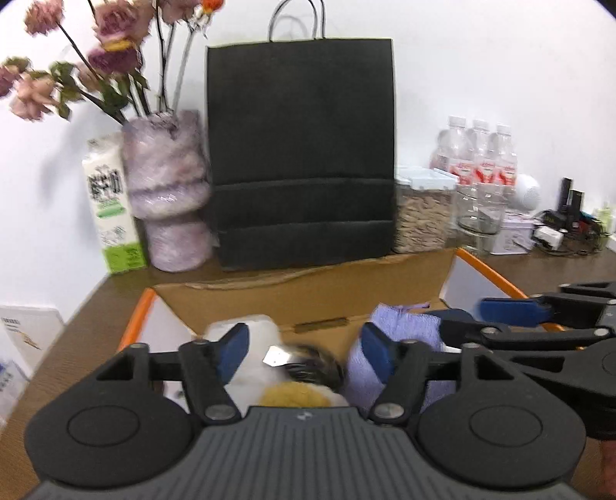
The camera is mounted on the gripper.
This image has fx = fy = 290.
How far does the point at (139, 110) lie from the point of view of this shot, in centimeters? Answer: 32.2 centimetres
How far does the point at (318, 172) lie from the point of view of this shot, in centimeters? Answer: 37.8 centimetres
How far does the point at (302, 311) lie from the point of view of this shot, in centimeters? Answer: 29.1 centimetres
